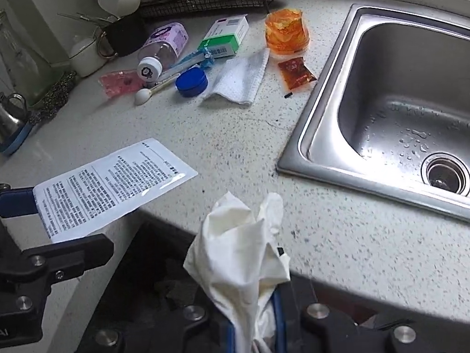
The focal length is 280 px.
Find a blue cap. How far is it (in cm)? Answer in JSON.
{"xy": [193, 82], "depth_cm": 36.0}
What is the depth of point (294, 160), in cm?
27.0
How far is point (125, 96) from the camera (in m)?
0.42
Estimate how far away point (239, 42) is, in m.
0.41
